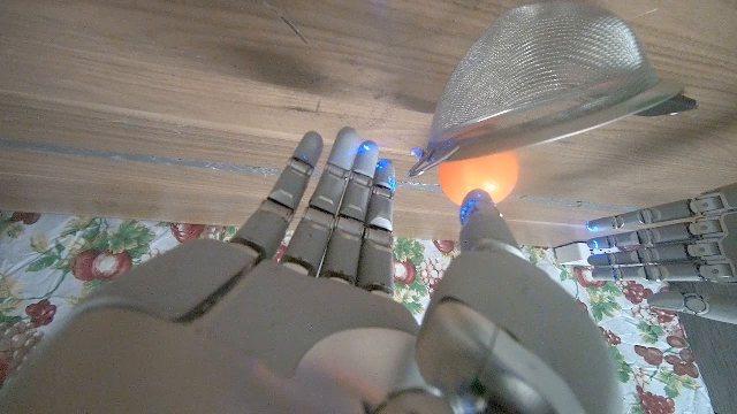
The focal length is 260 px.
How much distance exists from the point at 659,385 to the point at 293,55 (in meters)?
1.045

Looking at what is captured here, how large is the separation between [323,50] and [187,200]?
375 millimetres

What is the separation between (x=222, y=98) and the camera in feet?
0.751

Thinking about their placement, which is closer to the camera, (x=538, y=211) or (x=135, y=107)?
(x=135, y=107)

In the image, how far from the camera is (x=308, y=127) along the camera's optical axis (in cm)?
26.3

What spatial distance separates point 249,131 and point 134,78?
0.299 feet

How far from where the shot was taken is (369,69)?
0.666 ft

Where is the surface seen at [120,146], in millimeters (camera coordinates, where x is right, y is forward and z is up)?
(-286, 292, 73)

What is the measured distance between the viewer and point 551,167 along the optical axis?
0.338 m

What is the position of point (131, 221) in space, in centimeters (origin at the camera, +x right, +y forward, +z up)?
(-49.1, 52.5, -1.0)

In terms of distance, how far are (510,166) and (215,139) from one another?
1.004 feet

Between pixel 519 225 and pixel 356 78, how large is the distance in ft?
1.636

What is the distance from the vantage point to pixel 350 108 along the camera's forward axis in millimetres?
241

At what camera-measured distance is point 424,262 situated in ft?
2.060

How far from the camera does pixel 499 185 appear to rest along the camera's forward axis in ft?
0.796

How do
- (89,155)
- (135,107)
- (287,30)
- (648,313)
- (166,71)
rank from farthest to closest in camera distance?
(648,313)
(89,155)
(135,107)
(166,71)
(287,30)

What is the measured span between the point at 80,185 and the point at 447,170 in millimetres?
514

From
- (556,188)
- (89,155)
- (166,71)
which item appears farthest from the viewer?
(556,188)

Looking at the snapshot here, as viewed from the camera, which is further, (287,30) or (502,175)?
(502,175)

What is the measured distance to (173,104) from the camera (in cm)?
23.5

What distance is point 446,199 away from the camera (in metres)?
0.431

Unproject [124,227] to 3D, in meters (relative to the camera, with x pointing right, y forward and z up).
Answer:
(-0.502, 0.522, -0.021)

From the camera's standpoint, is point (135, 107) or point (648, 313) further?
point (648, 313)
